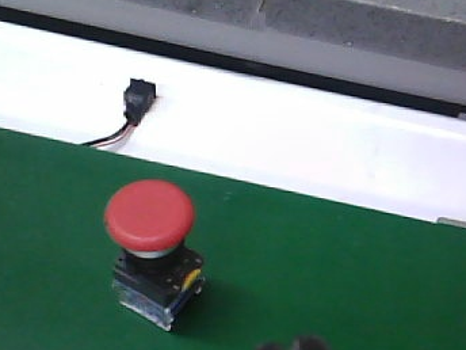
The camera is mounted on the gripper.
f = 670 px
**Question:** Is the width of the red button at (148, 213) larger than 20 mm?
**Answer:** Yep

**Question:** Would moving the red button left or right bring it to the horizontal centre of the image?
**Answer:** Right

